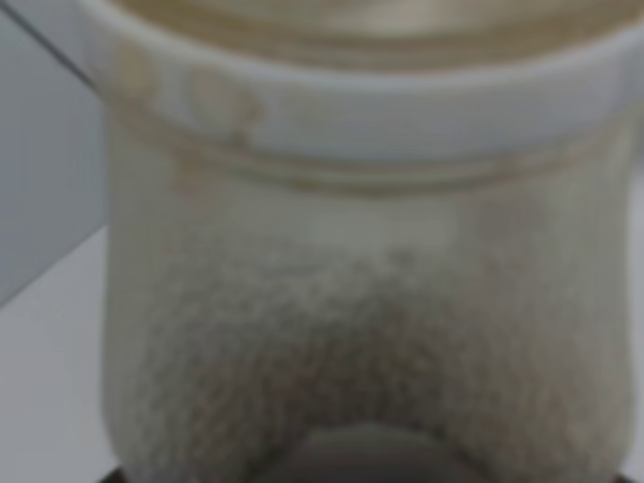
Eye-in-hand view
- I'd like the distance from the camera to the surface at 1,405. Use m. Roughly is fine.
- Looks like 0.38 meters.
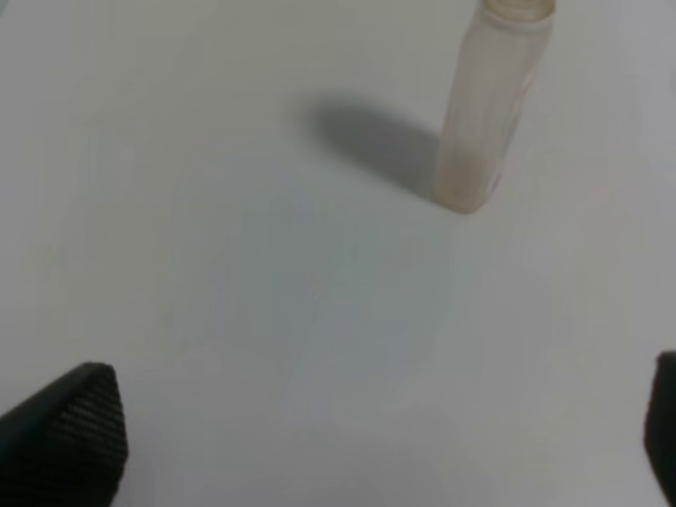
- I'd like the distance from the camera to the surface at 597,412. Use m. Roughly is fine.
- Looks like 0.38 meters.
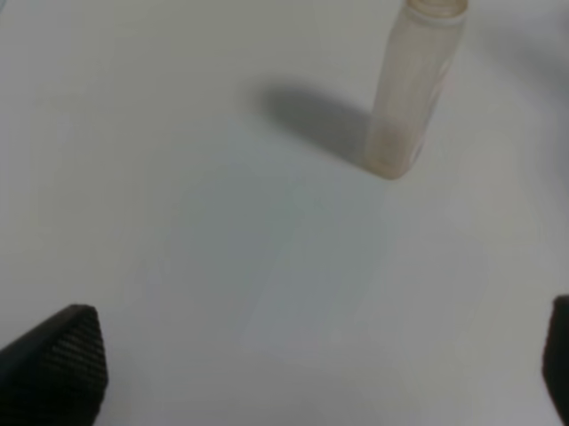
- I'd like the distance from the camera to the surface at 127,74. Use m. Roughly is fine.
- Looks like 0.52 meters.
